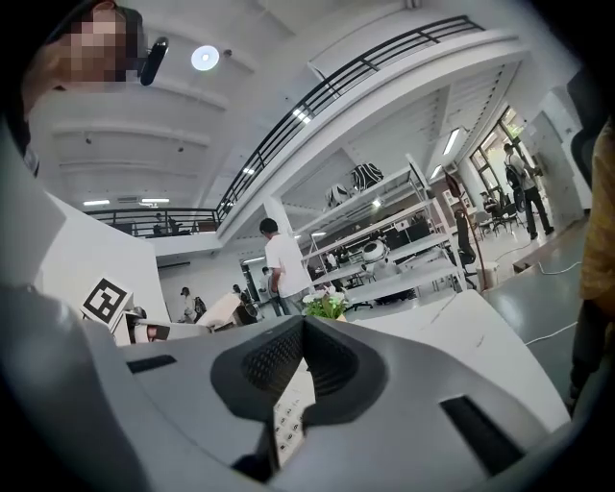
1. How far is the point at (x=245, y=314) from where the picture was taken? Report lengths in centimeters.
386
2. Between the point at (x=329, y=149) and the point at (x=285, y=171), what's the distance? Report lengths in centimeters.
75
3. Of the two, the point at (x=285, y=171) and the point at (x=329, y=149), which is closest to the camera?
point at (x=329, y=149)
